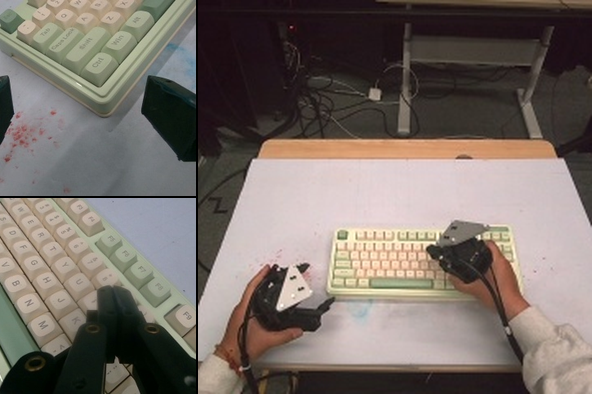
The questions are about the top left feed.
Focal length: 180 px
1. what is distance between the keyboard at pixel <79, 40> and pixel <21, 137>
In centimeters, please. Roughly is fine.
~9 centimeters.
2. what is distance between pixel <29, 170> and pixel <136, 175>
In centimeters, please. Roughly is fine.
~7 centimeters.
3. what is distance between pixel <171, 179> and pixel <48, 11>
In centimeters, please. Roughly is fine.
~16 centimeters.
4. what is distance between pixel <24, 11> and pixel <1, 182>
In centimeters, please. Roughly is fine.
~16 centimeters.
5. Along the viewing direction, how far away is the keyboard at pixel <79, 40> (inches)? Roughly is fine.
~5 inches.
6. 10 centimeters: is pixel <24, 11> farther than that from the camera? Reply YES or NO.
YES.
